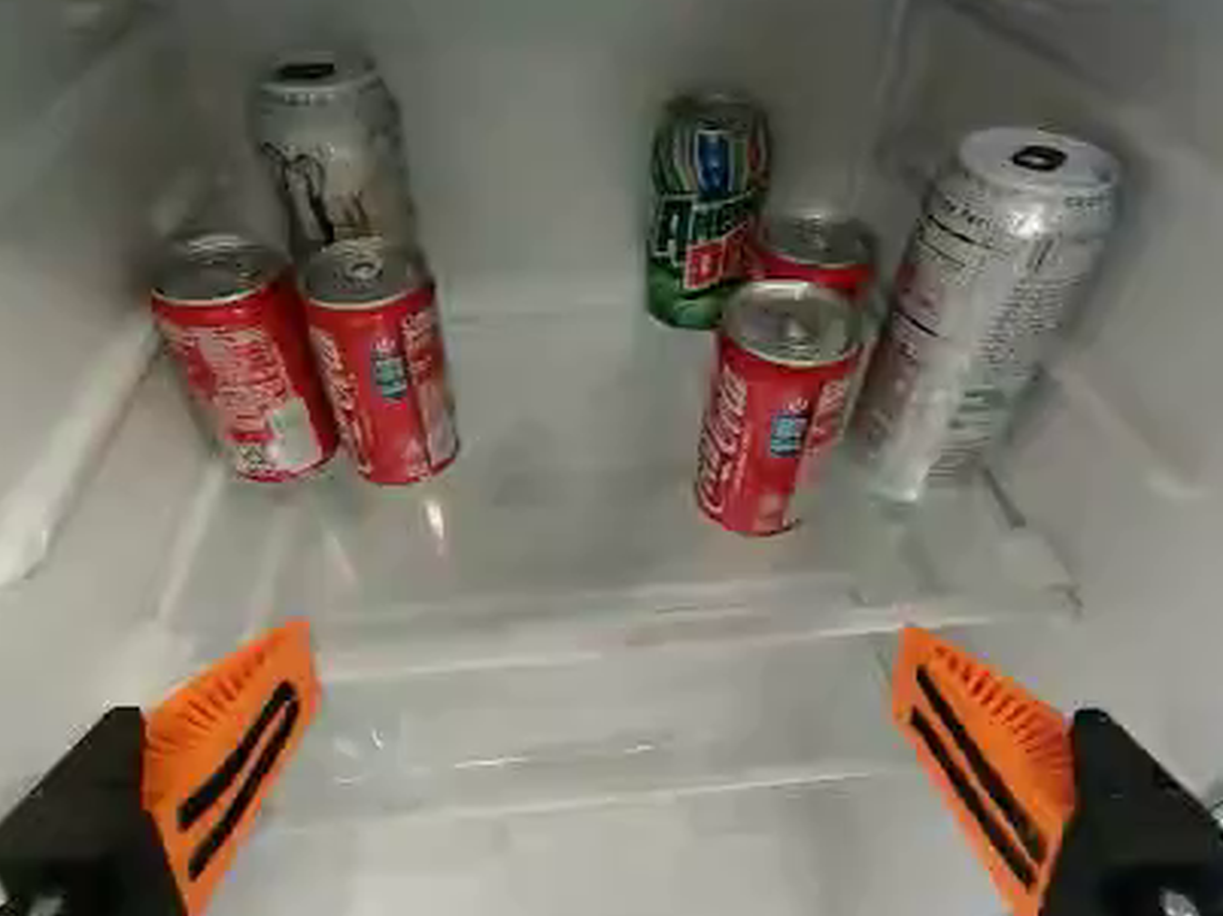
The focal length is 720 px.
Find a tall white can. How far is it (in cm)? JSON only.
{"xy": [984, 310], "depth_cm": 27.3}
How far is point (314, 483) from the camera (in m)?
0.361
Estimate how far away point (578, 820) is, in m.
0.593
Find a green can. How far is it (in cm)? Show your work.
Location: (702, 219)
Endpoints: (695, 330), (716, 94)
Span in the image = sqrt((716 - 695)**2 + (330 - 94)**2) = 237 px
Physical span ~ 12.6 cm
Distance from the camera = focal length * physical span / span in the image = 720 * 12.6 / 237 = 38.3 cm
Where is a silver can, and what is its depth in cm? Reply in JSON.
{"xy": [335, 156], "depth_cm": 31.2}
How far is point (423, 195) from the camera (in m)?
0.425
